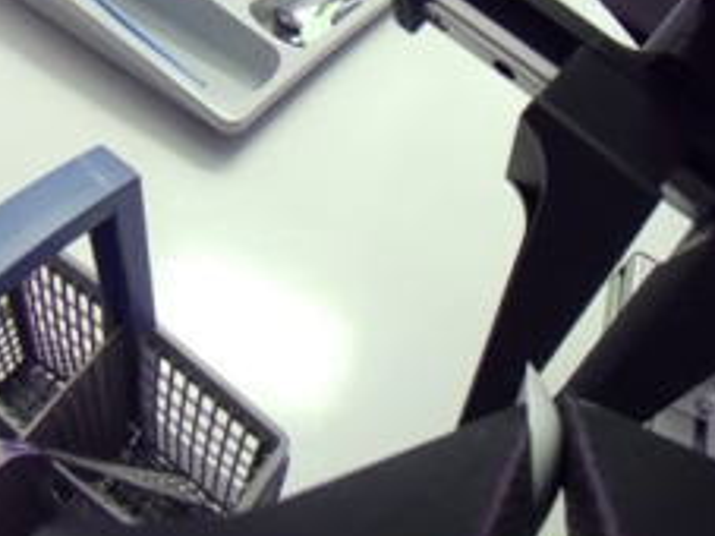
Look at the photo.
From the look of it, the spot at pixel 407,389 is 40.7cm from the camera.
From the look of it, the spot at pixel 74,291 is 27.6cm from the camera.
The camera's distance to the spot at pixel 382,108 comes out to 54.0cm.
